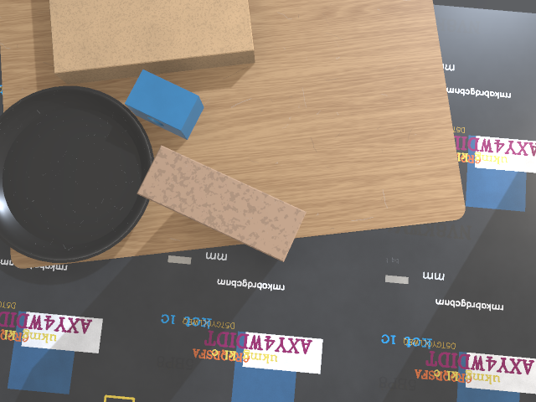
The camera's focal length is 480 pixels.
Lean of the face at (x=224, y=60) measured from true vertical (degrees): 0
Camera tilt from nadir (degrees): 6
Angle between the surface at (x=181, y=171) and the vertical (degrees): 90
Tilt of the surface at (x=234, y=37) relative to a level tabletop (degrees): 0
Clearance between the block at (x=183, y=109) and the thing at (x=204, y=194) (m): 0.05
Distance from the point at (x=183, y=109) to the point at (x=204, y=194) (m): 0.19
